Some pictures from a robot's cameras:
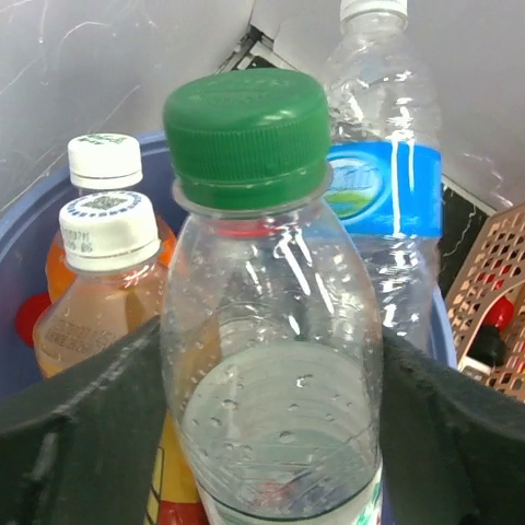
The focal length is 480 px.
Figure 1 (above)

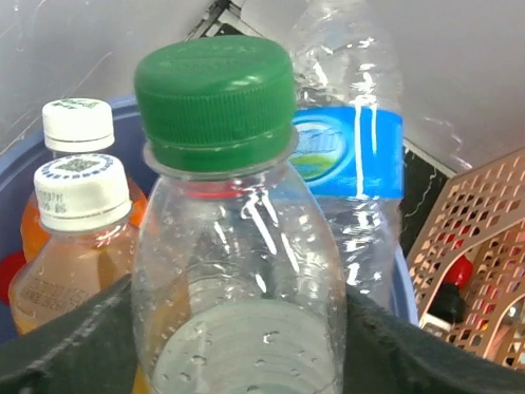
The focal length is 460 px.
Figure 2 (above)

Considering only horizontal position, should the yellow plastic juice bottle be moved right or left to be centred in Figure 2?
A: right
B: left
A
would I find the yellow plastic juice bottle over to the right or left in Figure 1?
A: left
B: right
A
